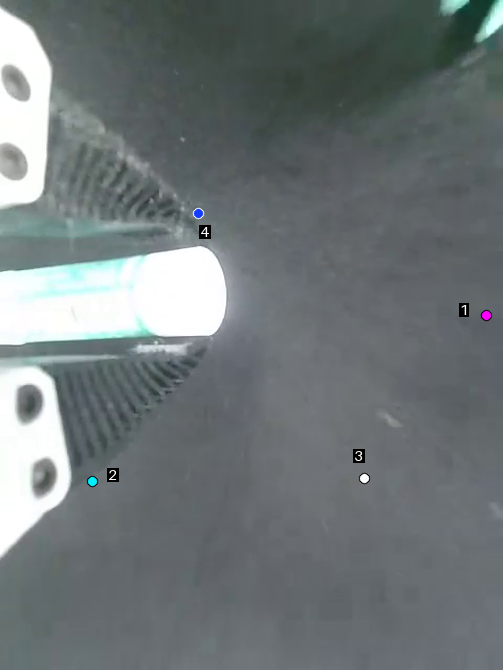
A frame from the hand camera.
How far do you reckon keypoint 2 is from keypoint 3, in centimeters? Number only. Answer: 10.0
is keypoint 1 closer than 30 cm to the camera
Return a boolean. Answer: true
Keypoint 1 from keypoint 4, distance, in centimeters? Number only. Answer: 9.8
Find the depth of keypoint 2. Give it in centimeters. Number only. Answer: 17.9
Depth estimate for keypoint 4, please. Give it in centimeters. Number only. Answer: 16.0
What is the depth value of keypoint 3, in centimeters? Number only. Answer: 16.1
